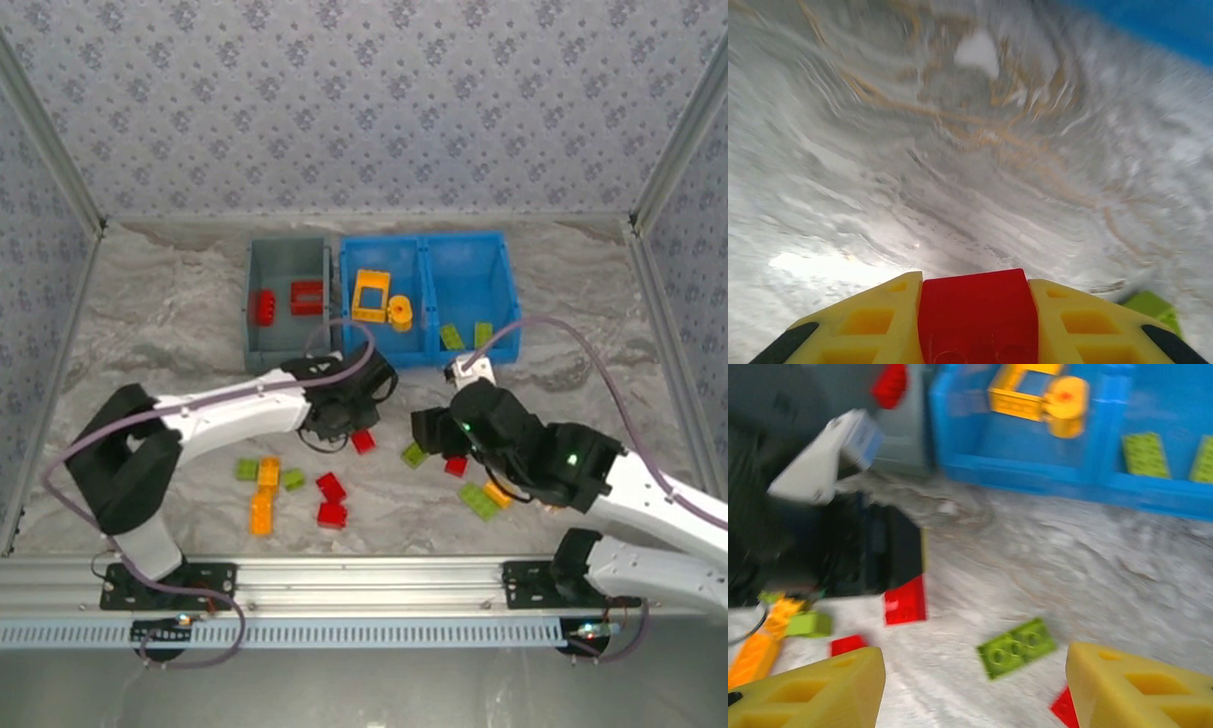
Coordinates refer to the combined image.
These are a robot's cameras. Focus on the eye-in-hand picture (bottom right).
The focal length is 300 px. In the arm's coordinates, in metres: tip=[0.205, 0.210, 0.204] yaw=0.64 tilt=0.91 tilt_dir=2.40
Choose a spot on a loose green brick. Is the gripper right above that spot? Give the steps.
Loose green brick: at (1016, 647)
Spot straight below the gripper: (1026, 676)
Offset right in the image ≈ -0.005 m
Offset up in the image ≈ 0.023 m
Image right, in the arm's axes = (cos(yaw), sin(yaw)) = (cos(0.64), sin(0.64)) = (0.802, 0.597)
Image up, in the arm's axes = (-sin(yaw), cos(yaw)) = (-0.597, 0.802)
Move = offset right × image right + offset up × image up = -0.005 × (0.802, 0.597) + 0.023 × (-0.597, 0.802) = (-0.018, 0.015) m
New position = tip + move = (0.205, 0.210) + (-0.018, 0.015) = (0.187, 0.225) m
Length of the move = √((-0.018)² + 0.015²) = 0.023 m
Lined up (within 0.02 m)? 0.023 ≥ 0.02, so no
